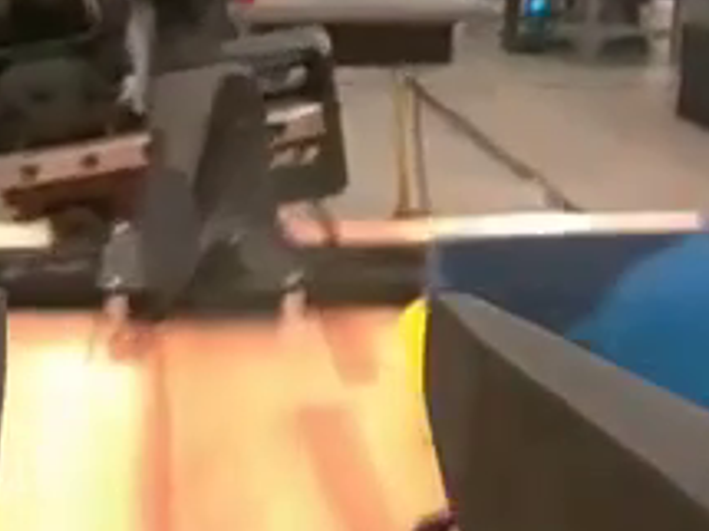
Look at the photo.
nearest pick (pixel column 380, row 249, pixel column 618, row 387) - pixel column 618, row 387
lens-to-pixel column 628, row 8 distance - 516.1cm
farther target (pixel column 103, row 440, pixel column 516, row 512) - pixel column 103, row 440
